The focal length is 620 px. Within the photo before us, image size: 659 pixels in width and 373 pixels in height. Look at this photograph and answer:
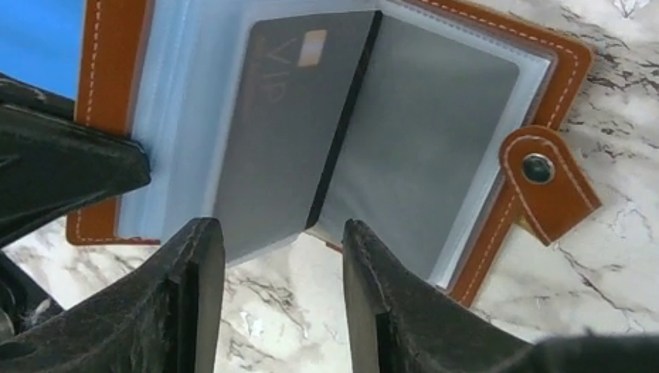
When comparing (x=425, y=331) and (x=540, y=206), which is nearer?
(x=425, y=331)

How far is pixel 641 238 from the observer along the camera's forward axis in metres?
0.189

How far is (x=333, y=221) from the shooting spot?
9.78 inches

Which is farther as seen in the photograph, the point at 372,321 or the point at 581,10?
the point at 581,10

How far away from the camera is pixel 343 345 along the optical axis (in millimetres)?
266

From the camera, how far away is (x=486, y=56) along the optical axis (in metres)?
0.193

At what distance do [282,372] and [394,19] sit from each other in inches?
6.72

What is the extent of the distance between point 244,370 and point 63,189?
6.39 inches

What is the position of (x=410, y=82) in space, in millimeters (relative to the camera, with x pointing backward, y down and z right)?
(-212, -36, 28)

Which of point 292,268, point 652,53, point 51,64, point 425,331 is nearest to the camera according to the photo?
point 425,331

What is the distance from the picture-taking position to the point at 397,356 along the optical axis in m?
0.073

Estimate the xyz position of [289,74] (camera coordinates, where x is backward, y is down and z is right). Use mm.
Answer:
(-187, -34, -12)

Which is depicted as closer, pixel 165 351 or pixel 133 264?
pixel 165 351

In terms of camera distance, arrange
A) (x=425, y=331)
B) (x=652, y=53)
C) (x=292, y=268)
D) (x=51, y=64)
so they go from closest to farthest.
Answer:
(x=425, y=331)
(x=652, y=53)
(x=292, y=268)
(x=51, y=64)

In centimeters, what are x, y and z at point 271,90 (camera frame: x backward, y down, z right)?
(-18.4, -2.9, -1.8)

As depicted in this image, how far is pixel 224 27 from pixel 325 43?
4.3cm

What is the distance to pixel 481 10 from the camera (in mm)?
187

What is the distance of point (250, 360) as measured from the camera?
30.0 cm

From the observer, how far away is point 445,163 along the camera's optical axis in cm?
21.2

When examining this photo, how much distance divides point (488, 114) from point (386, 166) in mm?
44

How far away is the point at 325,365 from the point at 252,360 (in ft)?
0.144

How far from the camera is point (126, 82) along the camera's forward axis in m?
0.164

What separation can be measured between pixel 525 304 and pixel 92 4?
16.5 centimetres
